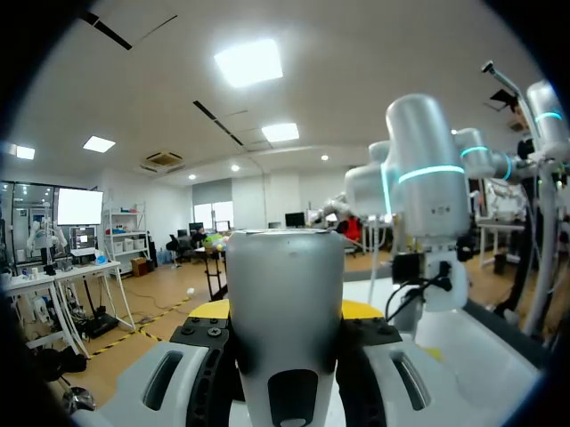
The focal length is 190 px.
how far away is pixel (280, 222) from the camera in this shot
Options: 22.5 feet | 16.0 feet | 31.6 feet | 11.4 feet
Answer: 16.0 feet
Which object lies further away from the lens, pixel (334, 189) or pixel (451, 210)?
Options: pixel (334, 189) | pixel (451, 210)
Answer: pixel (334, 189)
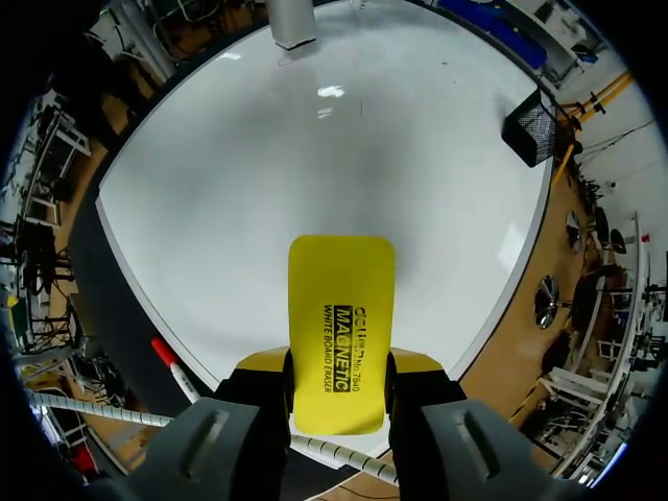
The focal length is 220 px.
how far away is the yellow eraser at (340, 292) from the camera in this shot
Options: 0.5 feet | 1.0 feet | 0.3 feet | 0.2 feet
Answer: 0.3 feet
